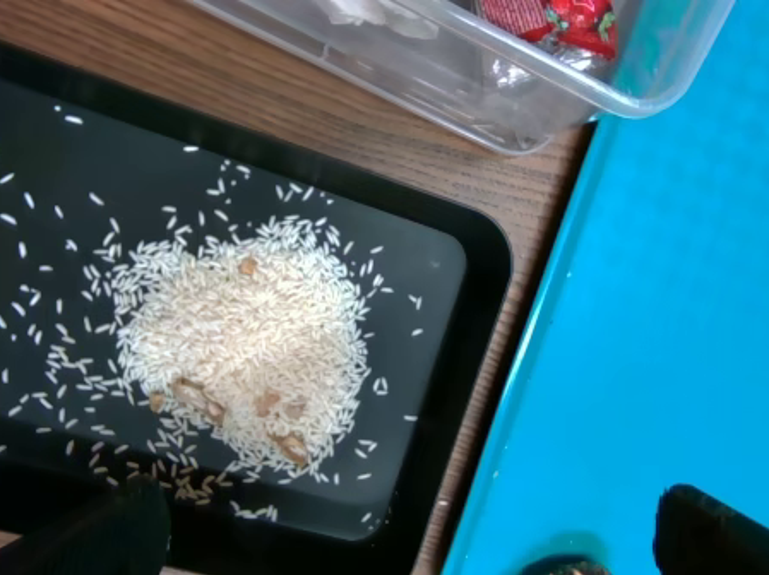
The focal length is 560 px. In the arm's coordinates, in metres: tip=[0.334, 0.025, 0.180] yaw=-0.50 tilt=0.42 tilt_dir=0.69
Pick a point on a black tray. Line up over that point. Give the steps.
Black tray: at (312, 555)
Where the gripper would land: (352, 352)
Gap right in the picture ≈ -0.020 m
Gap up in the picture ≈ -0.100 m
Picture right, in the arm's axes = (cos(yaw), sin(yaw)) = (cos(-0.50), sin(-0.50)) = (0.878, -0.479)
Picture up, in the arm's axes = (-sin(yaw), cos(yaw)) = (0.479, 0.878)
Move = gap right · picture right + gap up · picture up = -0.020 · (0.878, -0.479) + (-0.100) · (0.479, 0.878) = (-0.065, -0.078) m
Goal = tip + move = (0.334, 0.025) + (-0.065, -0.078) = (0.269, -0.053) m
Length of the move = √((-0.065)² + (-0.078)²) = 0.102 m
Already lined up (within 0.02 m)? 0.102 ≥ 0.02, so no
